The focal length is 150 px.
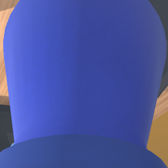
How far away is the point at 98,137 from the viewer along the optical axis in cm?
1.8

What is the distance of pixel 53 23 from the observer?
0.034 m

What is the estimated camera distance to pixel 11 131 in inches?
10.96

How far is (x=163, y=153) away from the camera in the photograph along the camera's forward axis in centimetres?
181.7
